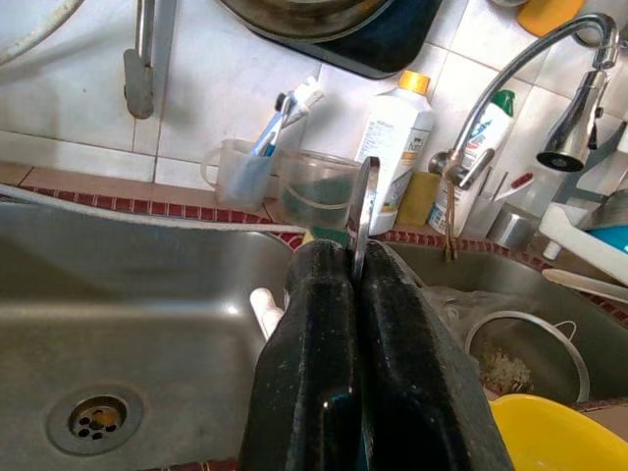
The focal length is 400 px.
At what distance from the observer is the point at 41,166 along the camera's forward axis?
1.531 feet

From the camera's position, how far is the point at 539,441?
23.0cm

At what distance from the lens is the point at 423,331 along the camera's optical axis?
6.4 cm

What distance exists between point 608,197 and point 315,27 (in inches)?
25.08

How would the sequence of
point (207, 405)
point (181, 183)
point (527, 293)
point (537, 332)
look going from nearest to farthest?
point (207, 405) < point (181, 183) < point (537, 332) < point (527, 293)

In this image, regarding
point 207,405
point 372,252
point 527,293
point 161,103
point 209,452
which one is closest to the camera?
point 372,252

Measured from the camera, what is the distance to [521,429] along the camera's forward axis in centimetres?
22.9

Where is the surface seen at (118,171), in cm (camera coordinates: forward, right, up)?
(50.0, -25.6, 7.8)

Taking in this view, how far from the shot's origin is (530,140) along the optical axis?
721 mm

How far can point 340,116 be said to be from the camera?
1.878 feet

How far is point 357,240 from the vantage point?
8.0 cm

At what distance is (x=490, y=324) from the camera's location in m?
0.619

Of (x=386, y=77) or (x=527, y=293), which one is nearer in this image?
(x=386, y=77)

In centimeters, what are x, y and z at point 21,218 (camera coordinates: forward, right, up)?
(40.8, -31.1, 1.5)

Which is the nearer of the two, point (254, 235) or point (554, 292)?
point (254, 235)

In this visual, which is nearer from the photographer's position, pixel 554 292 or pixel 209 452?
pixel 209 452

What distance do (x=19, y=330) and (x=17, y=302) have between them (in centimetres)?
3.1

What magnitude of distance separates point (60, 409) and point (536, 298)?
70.1 centimetres

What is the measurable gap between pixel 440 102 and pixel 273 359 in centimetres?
63.4

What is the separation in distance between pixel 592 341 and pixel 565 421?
1.501 feet

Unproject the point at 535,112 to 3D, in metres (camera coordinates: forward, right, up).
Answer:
(0.694, 0.382, 0.212)

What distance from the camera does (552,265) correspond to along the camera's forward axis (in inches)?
27.89

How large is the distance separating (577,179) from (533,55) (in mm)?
290
